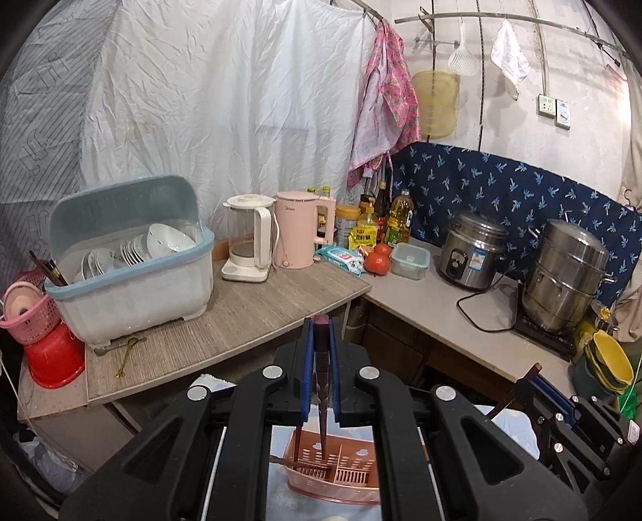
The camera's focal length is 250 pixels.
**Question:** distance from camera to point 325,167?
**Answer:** 39.1 in.

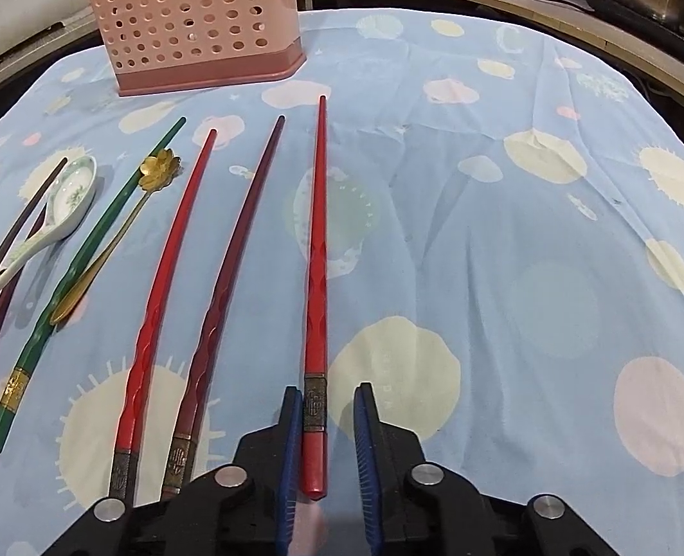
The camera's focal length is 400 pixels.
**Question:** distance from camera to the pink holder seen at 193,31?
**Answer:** 10.4 in.

